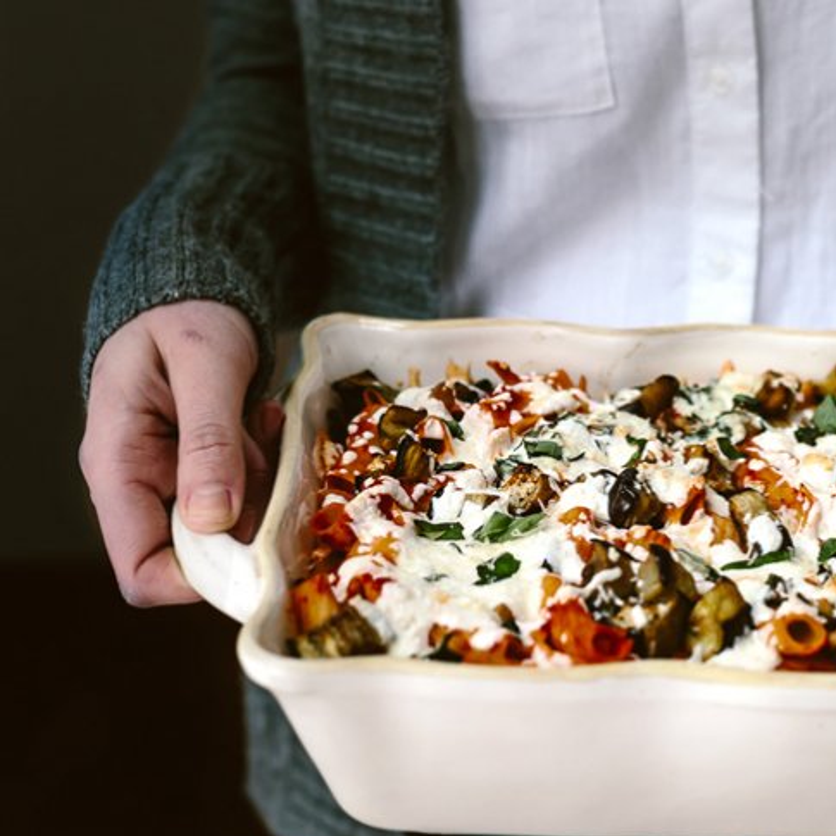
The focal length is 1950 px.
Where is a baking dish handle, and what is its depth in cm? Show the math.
Pixel: (218, 567)
Endpoints: (171, 512), (255, 607)
Size in the image = sqrt((255 - 171)^2 + (607 - 512)^2) = 127 px
Real size: about 4.2 cm
Distance = focal length * real size / size in the image = 1950 * 4.2 / 127 = 64.5 cm
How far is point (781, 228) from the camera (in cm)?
82.1
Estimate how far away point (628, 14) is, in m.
0.776
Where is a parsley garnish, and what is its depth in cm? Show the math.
Pixel: (762, 561)
Endpoints: (721, 567), (792, 554)
Size in the image = sqrt((792 - 721)^2 + (567 - 554)^2) = 72 px
Real size: about 2.4 cm
Distance = focal length * real size / size in the image = 1950 * 2.4 / 72 = 65.0 cm
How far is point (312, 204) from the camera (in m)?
0.895
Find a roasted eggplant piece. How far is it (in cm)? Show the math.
Pixel: (664, 604)
Endpoints: (661, 657), (664, 549)
Size in the image = sqrt((664 - 661)^2 + (657 - 549)^2) = 108 px
Real size: about 3.4 cm
Distance = focal length * real size / size in the image = 1950 * 3.4 / 108 = 61.4 cm
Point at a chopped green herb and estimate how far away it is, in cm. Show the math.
Pixel: (507, 526)
Endpoints: (474, 535), (542, 519)
Size in the image = sqrt((542 - 474)^2 + (535 - 519)^2) = 70 px
Real size: about 2.3 cm
Distance = focal length * real size / size in the image = 1950 * 2.3 / 70 = 64.1 cm
